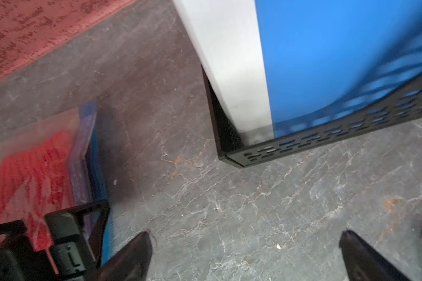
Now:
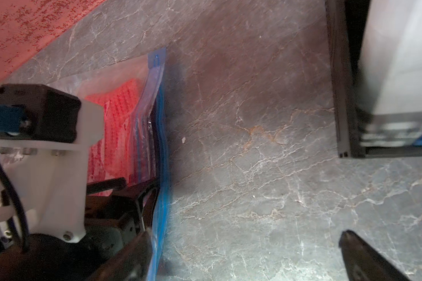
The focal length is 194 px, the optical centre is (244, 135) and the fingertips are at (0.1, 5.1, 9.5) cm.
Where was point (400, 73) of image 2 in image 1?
[232, 106]
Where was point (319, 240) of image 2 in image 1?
[235, 235]
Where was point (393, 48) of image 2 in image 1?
[220, 94]
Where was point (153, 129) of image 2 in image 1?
[89, 169]
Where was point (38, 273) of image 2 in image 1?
out of view
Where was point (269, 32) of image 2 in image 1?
[181, 85]
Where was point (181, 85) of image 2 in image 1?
[110, 134]
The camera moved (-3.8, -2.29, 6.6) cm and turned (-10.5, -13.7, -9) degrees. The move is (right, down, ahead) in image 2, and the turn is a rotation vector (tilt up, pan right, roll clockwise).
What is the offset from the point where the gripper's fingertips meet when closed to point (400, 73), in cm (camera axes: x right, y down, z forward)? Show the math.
Match in image 1: (232, 106)
Lens distortion: small
Without the rotation = (232, 106) rotated by (10.5, 13.7, 9) degrees = (287, 69)
Disparity in x = 287 - 400 = -113 px
Pixels from centre = 287 - 244 = 43 px
Depth = (focal length * move right - pixels from centre * move ahead) / disparity = (194 * (-3.8) - 43 * 6.6) / (-113) = (-737.2 - 283.8) / (-113) = -1021 / (-113) = 9.0 cm
Right of the camera: about 7.3 cm
Down from the camera: about -2.7 cm
Offset = (right, down, depth) - fingertips = (7.3, -2.7, 9.0) - (0.1, 5.1, 9.5) = (7.2, -7.8, -0.5) cm
Would closing now pinch that exact spot? no
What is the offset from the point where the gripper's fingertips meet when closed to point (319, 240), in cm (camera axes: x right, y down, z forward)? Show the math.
Match in image 1: (235, 235)
Lens distortion: small
Without the rotation = (235, 235) rotated by (10.5, 13.7, 9) degrees = (269, 195)
Disparity in x = 269 - 319 = -50 px
Pixels from centre = 269 - 244 = 25 px
Depth = (focal length * move right - pixels from centre * move ahead) / disparity = (194 * (-3.8) - 25 * 6.6) / (-50) = (-737.2 - 165) / (-50) = -902.2 / (-50) = 18.0 cm
Right of the camera: about 7.0 cm
Down from the camera: about 9.1 cm
Offset = (right, down, depth) - fingertips = (7.0, 9.1, 18.0) - (0.1, 5.1, 9.5) = (6.9, 4.0, 8.5) cm
Would closing now pinch that exact spot? no
